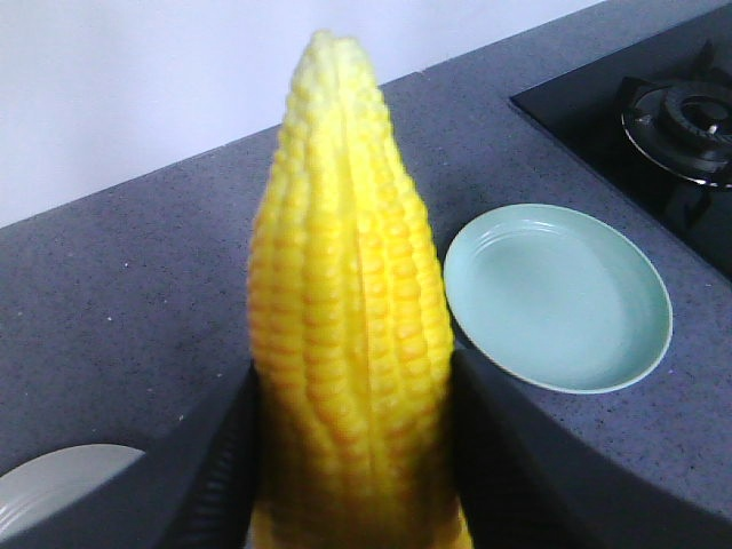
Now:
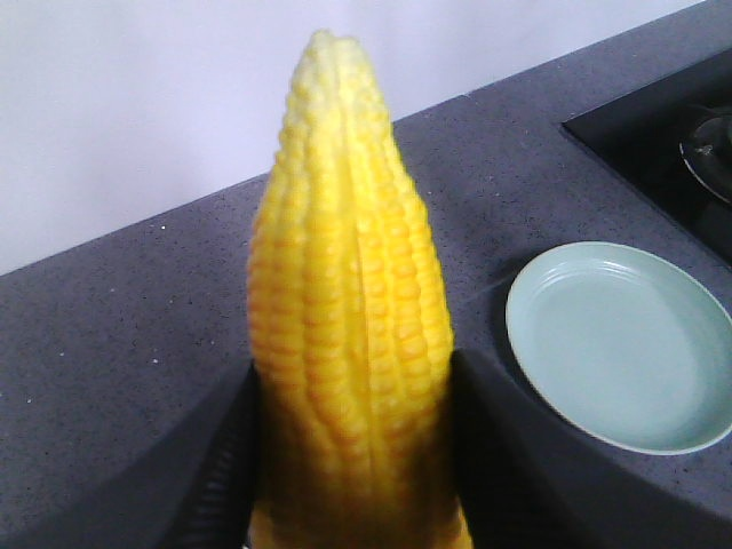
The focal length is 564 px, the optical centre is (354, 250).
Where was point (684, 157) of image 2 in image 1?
[625, 127]
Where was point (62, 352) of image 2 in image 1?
[19, 313]
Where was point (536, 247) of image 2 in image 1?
[478, 211]
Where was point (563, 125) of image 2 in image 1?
[511, 98]
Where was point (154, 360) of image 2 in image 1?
[109, 319]
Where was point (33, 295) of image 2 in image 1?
out of view
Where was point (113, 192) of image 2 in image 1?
[70, 162]
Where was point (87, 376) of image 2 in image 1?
[43, 335]
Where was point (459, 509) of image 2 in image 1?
moved
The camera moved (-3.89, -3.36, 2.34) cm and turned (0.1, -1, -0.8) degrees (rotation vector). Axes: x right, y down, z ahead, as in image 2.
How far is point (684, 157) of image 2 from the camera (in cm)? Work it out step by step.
Match in image 1: (625, 127)
Lens distortion: small
Corrected for the turn = (625, 127) rotated by (-0.1, 1, 0.8) degrees = (639, 131)
Shift in x = 639 - 684 = -45 px
Pixels from centre = 639 - 354 = 285 px
Depth = (focal length * move right - pixels from centre * move ahead) / shift = (564 * (-3.89) - 285 * 2.34) / (-45) = (-2193.96 - 666.9) / (-45) = -2860.86 / (-45) = 63.6 cm
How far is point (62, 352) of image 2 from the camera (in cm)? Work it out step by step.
Match in image 1: (19, 313)
Lens distortion: small
Corrected for the turn = (19, 313) rotated by (-0.1, 1, 0.8) degrees = (31, 309)
Shift in y = 309 - 352 = -43 px
Pixels from centre = 309 - 250 = 59 px
Depth = (focal length * move down - pixels from centre * move ahead) / shift = (564 * (-3.36) - 59 * 2.34) / (-43) = (-1895.04 - 138.06) / (-43) = -2033.1 / (-43) = 47.3 cm
